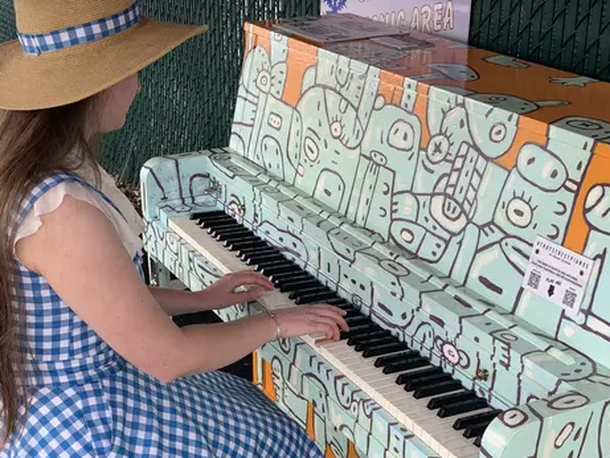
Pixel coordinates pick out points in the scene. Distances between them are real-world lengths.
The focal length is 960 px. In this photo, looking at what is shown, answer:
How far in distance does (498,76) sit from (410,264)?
51 cm

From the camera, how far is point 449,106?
207 centimetres

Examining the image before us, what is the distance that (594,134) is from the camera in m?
1.77

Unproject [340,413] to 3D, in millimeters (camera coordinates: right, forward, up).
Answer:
(75, 1978, -385)

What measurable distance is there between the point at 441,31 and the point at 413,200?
0.84 m

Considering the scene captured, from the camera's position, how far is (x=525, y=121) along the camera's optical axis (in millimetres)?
1885

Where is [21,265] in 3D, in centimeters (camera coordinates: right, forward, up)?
(-54, 183, -7)

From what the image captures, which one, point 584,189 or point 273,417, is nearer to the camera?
point 584,189

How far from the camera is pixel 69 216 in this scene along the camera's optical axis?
1758 millimetres

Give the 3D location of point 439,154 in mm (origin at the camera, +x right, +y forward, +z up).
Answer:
(290, 2086, 158)

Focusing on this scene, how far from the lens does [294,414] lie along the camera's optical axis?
296cm

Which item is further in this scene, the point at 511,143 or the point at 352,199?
the point at 352,199

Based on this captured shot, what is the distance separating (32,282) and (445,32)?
146 centimetres

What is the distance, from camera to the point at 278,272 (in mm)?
2380

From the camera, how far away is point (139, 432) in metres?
1.92

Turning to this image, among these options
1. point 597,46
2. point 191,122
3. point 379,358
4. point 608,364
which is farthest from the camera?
point 191,122

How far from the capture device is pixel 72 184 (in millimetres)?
1803

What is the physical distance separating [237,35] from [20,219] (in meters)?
2.60

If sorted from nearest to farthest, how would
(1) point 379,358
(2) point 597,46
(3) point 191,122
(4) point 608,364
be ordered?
(4) point 608,364, (1) point 379,358, (2) point 597,46, (3) point 191,122

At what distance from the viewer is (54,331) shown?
6.25 ft

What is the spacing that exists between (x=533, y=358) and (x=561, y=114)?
1.70ft

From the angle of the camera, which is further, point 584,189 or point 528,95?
point 528,95

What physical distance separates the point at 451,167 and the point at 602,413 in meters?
0.68
